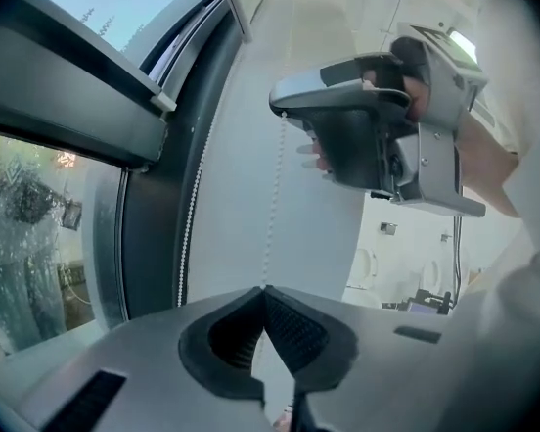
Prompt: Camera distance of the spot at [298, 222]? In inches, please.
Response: 7.6 in

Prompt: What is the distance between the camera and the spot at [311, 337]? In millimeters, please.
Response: 62 mm

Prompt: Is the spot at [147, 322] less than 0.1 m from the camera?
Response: Yes

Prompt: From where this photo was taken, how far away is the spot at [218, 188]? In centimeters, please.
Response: 20.0 cm

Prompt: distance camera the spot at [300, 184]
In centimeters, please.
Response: 19.0 cm

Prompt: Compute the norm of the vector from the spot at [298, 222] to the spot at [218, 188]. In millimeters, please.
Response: 121 mm

